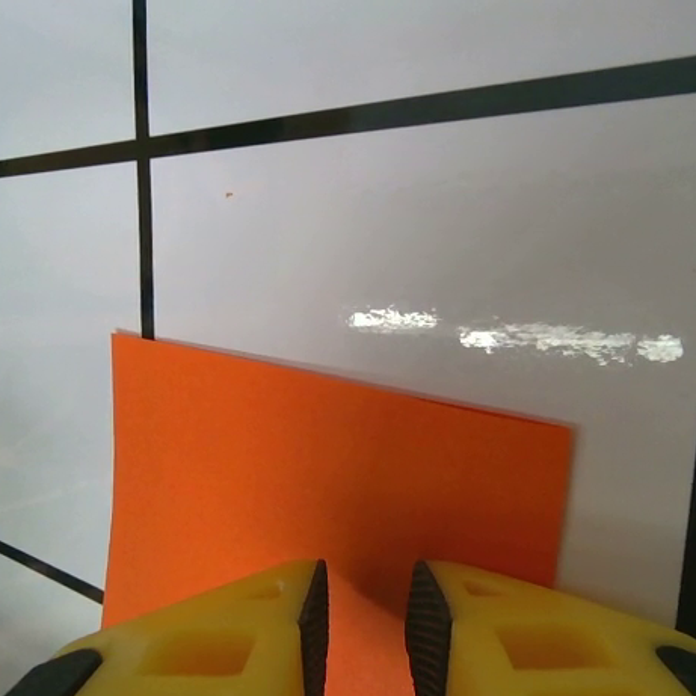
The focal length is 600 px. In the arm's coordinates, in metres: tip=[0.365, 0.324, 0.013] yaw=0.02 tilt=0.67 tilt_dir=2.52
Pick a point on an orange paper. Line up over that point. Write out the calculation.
Orange paper: pixel (254, 464)
Where the gripper would land: (386, 581)
Gap right in the image ≈ -0.027 m
Gap up in the image ≈ 0.017 m
Image right, in the arm's axes = (cos(yaw), sin(yaw)) = (cos(0.02), sin(0.02)) = (1.000, 0.020)
Image up, in the arm's axes = (-sin(yaw), cos(yaw)) = (-0.020, 1.000)
Move = gap right × image right + gap up × image up = -0.027 × (1.000, 0.020) + 0.017 × (-0.020, 1.000) = (-0.027, 0.016) m
Target = tip + move = (0.365, 0.324) + (-0.027, 0.016) = (0.338, 0.340) m
Distance to move = √((-0.027)² + 0.016²) = 0.031 m
Lined up before the move (within 0.02 m)? 0.031 ≥ 0.02, so no
